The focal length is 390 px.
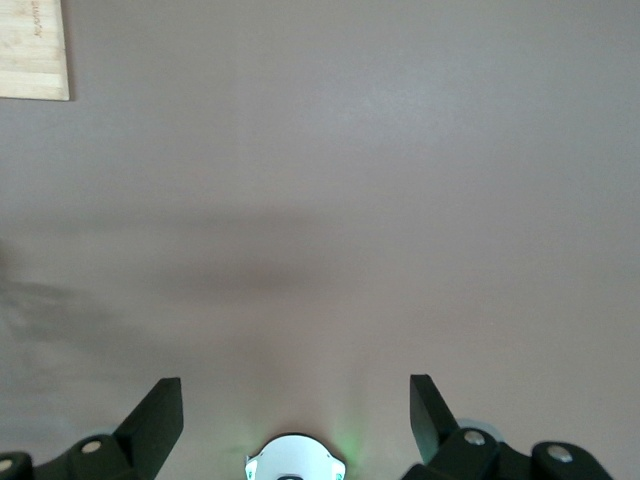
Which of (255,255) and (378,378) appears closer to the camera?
(255,255)

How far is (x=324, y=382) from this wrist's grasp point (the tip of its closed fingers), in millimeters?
561

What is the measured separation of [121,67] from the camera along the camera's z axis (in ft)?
1.91

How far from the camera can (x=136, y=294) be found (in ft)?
2.18

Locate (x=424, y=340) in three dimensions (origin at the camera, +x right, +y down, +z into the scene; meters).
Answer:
(0.176, 0.171, 0.668)

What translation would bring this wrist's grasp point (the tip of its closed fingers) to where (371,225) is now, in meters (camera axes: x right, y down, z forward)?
(0.090, -0.086, 0.463)

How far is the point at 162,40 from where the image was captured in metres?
0.57

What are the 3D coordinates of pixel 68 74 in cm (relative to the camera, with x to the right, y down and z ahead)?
(-38.9, -25.6, 58.6)

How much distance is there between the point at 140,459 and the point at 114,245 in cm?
60.7

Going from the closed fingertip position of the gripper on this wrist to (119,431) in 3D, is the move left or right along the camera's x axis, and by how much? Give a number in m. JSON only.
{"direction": "left", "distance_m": 0.050}

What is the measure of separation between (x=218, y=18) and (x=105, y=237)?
1.285 ft

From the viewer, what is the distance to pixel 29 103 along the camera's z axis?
598mm

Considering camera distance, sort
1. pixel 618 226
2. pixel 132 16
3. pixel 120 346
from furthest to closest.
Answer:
pixel 120 346 > pixel 618 226 > pixel 132 16

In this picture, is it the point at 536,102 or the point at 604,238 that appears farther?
the point at 604,238

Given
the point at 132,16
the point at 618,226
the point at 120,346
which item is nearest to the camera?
the point at 132,16

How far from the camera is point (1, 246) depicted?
0.65m

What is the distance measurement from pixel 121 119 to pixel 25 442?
64.3cm

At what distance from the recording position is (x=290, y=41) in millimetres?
569

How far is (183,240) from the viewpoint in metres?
0.64

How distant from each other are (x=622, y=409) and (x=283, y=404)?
60.8 cm

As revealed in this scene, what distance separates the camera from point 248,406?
70.6 cm

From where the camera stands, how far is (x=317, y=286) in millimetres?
652

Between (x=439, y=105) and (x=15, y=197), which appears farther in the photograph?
(x=15, y=197)

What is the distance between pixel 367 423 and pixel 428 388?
64.0 cm

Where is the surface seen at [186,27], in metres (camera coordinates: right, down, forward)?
(-0.201, -0.317, 0.568)

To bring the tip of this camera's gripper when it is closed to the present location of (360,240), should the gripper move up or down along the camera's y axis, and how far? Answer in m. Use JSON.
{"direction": "up", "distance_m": 0.062}

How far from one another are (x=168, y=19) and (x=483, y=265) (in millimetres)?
619
